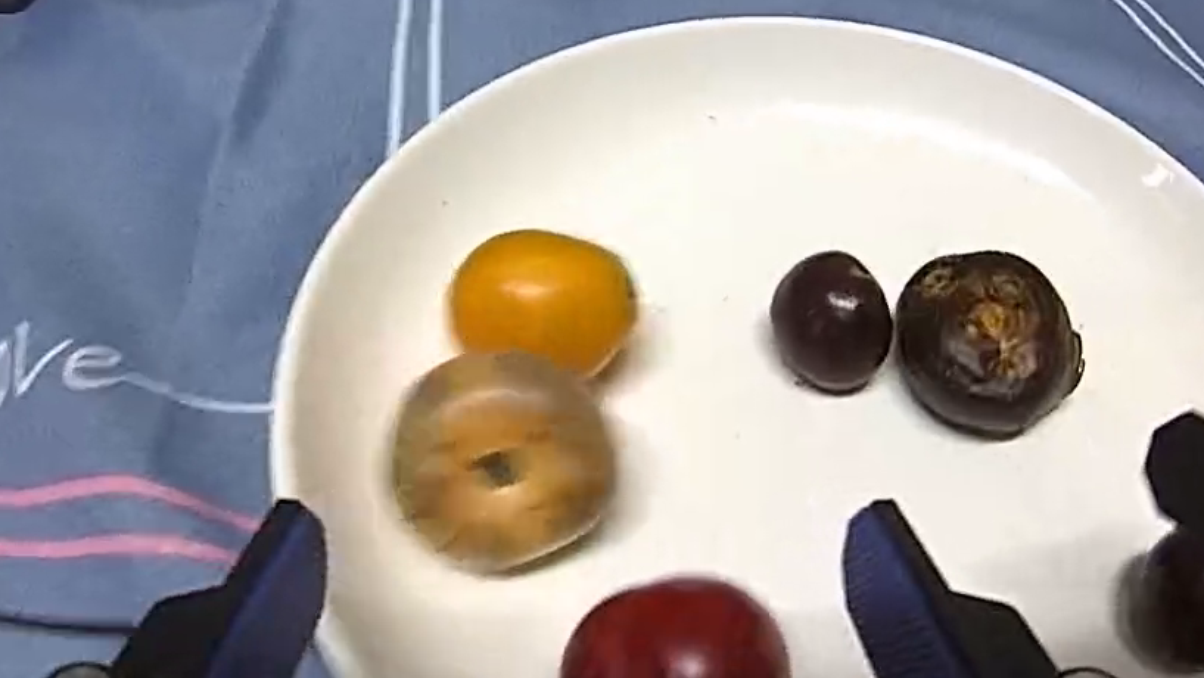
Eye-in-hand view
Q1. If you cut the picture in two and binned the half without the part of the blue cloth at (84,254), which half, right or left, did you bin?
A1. right

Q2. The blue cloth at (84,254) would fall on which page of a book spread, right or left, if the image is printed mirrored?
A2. right

